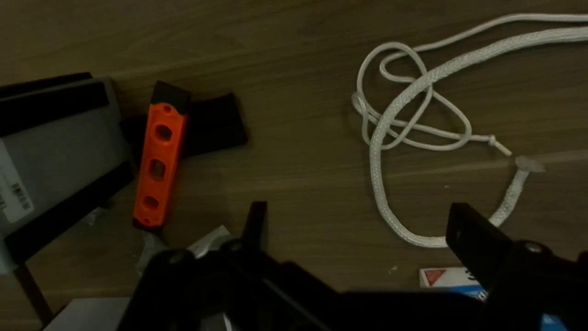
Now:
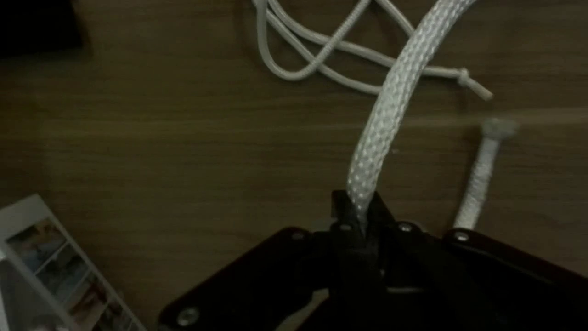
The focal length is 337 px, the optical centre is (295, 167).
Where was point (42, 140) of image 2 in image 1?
[224, 194]
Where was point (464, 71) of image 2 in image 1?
[492, 136]
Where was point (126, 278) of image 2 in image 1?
hidden
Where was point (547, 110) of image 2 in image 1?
[554, 153]
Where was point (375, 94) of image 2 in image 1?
[432, 153]
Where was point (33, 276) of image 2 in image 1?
hidden
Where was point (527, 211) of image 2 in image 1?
[544, 216]
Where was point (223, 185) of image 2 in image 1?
[334, 212]
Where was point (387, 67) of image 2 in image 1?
[444, 137]
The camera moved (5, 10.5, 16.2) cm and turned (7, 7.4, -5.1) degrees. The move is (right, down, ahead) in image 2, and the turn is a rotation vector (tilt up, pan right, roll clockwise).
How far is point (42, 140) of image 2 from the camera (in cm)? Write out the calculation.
In image 1: (224, 194)
Lens distortion: small
With the camera's turn undone = (224, 194) rotated by (-7, -7.4, 5.1) degrees = (171, 229)
Shift in x = 171 - 42 = 129 px
Pixels from centre = 171 - 295 = -124 px
Depth = (focal length * move right - pixels from centre * move ahead) / shift = (337 * 5 - (-124) * 16.2) / 129 = (1685 - (-2008.8)) / 129 = 3693.8 / 129 = 28.6 cm
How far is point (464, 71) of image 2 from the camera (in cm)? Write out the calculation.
In image 1: (492, 136)
Lens distortion: small
With the camera's turn undone = (492, 136) rotated by (-7, -7.4, 5.1) degrees = (437, 193)
Shift in y = 193 - 71 = 122 px
Pixels from centre = 193 - 167 = 26 px
Depth = (focal length * move down - pixels from centre * move ahead) / shift = (337 * 10.5 - 26 * 16.2) / 122 = (3538.5 - 421.2) / 122 = 3117.3 / 122 = 25.6 cm
